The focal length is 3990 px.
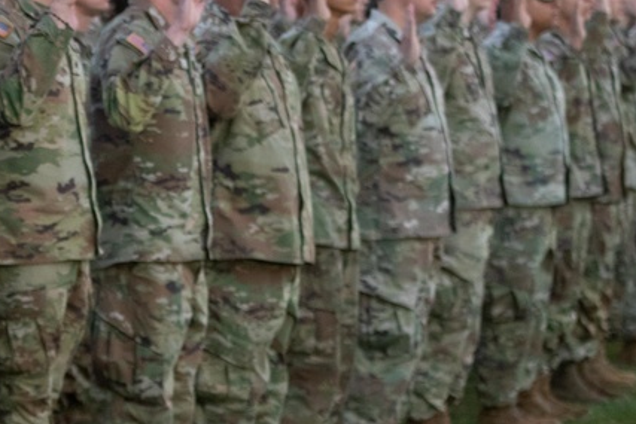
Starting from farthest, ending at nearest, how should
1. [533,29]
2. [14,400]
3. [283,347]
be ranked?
[533,29], [283,347], [14,400]

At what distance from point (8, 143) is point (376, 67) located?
4.99 m

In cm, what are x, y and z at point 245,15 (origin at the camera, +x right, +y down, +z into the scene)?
(-27, -73, 1479)

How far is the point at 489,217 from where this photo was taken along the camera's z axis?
61.1 feet

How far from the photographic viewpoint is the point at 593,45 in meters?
21.8

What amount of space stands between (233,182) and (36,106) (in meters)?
2.49

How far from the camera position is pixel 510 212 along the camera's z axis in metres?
20.0

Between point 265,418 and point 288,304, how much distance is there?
567mm

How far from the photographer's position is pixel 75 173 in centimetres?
1250

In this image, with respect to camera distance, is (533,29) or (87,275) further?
(533,29)

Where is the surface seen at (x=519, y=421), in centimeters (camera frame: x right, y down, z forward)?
(99, 103, 1968)

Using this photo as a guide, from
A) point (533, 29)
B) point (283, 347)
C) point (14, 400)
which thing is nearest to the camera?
point (14, 400)

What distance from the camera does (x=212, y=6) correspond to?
15.2 metres

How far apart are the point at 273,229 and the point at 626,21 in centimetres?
1028

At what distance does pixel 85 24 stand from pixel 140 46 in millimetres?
6491

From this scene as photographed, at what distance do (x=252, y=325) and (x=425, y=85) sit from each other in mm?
3073

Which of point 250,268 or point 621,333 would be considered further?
point 621,333

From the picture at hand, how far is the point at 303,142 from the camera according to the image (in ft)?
50.3

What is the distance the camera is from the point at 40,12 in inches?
500

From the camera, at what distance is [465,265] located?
723 inches

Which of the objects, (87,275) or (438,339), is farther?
(438,339)

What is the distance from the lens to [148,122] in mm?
13275

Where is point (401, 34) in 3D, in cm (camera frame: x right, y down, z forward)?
(36, -76, 1719)
